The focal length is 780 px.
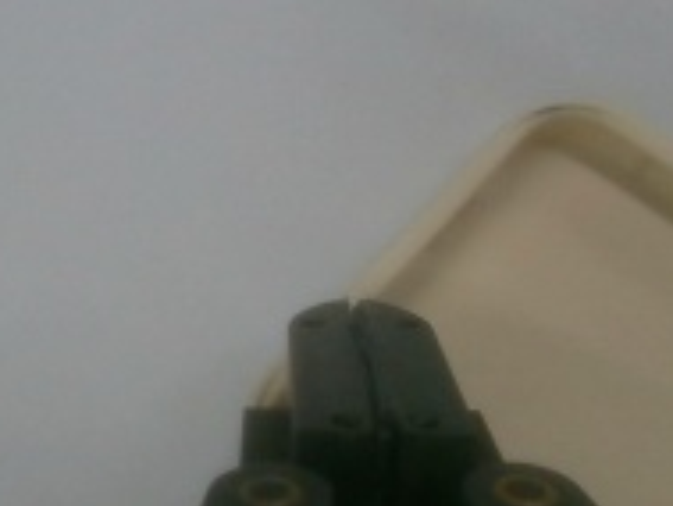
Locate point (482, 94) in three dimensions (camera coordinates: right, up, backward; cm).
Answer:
(2.5, 2.8, -14.2)

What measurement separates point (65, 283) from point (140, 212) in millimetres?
19

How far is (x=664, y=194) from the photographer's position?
130 mm

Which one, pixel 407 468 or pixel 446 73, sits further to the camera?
pixel 446 73

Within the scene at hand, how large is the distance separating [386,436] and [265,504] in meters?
0.014

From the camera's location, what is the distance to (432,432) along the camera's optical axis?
0.074 m

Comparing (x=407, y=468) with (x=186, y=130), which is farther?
(x=186, y=130)

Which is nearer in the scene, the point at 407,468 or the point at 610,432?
the point at 407,468

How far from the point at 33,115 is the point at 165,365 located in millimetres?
58

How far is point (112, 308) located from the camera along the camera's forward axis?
5.24 inches

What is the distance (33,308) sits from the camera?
134mm

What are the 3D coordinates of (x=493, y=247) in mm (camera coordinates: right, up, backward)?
(26, 1, -131)

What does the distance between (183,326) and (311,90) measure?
4.9 centimetres

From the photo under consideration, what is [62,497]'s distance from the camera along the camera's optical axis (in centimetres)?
12.2

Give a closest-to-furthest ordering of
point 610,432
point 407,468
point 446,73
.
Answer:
point 407,468 → point 610,432 → point 446,73

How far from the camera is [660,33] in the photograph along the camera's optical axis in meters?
0.143

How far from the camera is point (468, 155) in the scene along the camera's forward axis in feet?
0.453

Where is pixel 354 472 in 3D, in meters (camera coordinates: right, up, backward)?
(0.002, -0.021, -0.074)

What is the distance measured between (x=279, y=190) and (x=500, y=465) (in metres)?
0.076

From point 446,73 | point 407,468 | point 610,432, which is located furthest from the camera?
point 446,73

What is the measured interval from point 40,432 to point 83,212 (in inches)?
1.60

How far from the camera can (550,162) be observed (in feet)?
0.443

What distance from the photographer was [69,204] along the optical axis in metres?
0.141
